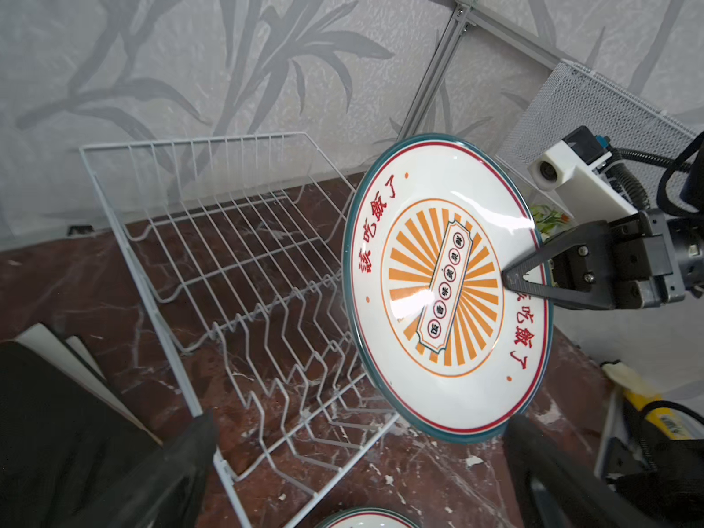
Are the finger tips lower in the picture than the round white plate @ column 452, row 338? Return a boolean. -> true
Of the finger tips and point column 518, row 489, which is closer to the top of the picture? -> the finger tips
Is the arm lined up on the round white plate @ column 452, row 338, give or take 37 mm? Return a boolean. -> false
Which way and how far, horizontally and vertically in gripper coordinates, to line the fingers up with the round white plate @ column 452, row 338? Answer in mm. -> 70 mm to the right and 55 mm down
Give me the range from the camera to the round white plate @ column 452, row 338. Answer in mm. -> 216 mm
